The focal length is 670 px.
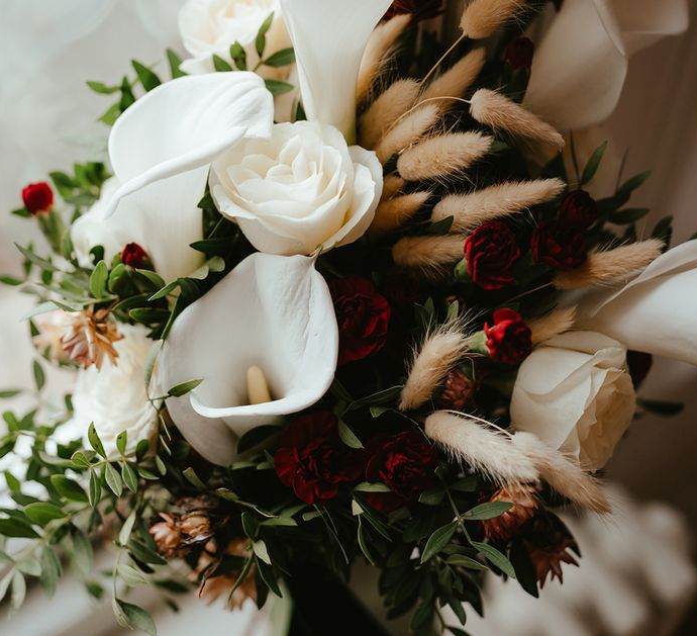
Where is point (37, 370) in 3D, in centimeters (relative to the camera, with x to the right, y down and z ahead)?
(-28, 5, 60)

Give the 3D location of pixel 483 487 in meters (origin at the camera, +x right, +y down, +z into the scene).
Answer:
(0.09, 0.12, 0.47)

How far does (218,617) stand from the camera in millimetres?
775

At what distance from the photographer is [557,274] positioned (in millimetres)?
475

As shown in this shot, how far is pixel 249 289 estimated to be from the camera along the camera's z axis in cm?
45

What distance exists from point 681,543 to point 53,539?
842 millimetres

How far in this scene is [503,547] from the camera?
0.49 meters

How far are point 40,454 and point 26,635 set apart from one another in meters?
0.28

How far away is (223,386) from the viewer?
1.59ft

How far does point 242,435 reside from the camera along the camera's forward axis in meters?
0.48

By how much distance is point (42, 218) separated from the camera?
0.54m

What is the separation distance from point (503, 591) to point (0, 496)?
0.63 meters

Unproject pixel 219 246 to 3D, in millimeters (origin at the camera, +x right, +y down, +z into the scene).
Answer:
(-92, -51, 476)

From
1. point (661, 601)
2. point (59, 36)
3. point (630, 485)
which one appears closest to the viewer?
point (59, 36)

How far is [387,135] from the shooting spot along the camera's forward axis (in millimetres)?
469

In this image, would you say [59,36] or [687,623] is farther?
[687,623]

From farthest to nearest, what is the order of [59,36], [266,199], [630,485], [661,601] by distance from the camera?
1. [630,485]
2. [661,601]
3. [59,36]
4. [266,199]

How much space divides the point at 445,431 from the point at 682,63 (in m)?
0.57

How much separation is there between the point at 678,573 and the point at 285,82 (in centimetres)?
81

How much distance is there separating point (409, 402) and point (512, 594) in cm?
57

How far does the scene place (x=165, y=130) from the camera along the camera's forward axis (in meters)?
0.44

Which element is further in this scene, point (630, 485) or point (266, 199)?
point (630, 485)

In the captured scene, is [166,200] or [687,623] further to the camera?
[687,623]
